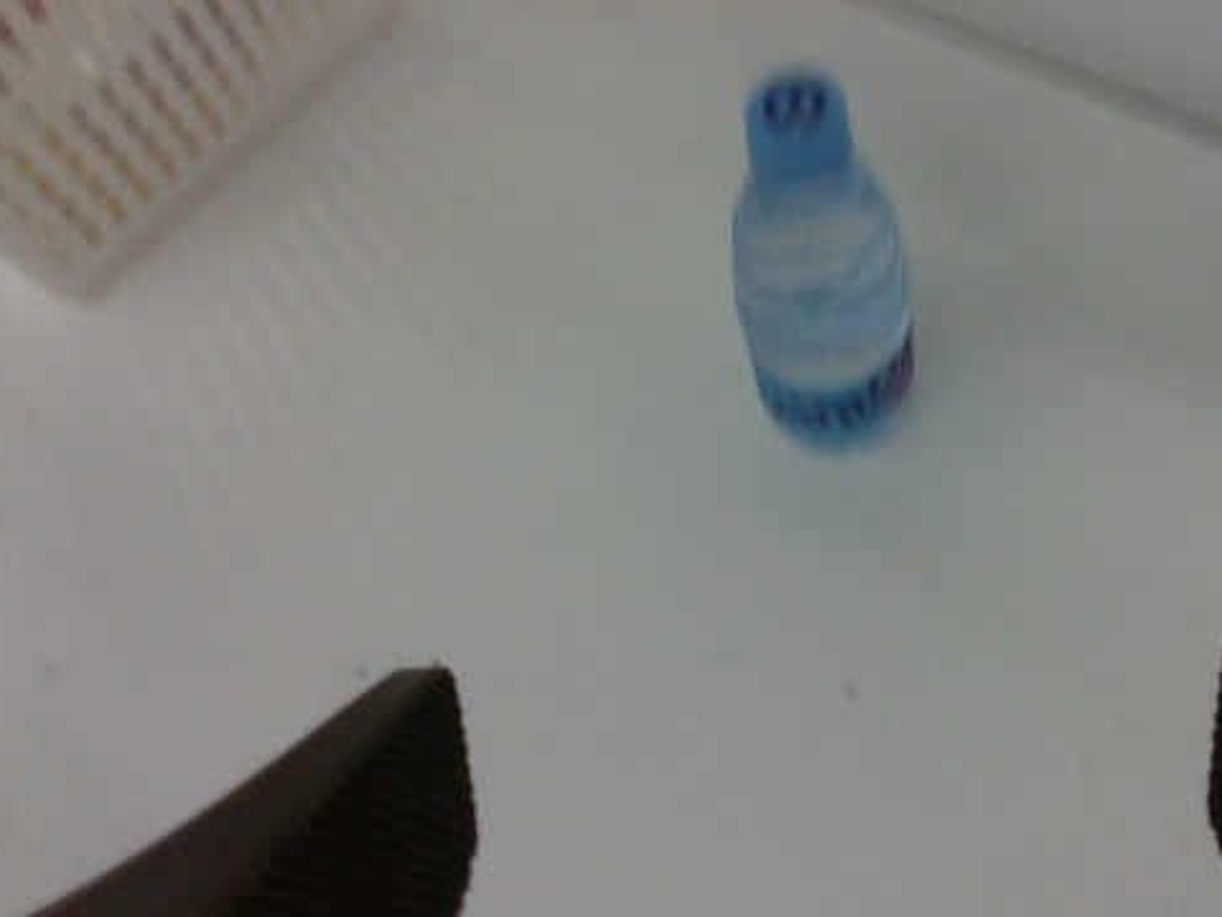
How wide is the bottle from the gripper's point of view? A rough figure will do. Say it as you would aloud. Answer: six centimetres
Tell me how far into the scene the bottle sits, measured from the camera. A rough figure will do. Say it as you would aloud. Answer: thirty-nine centimetres
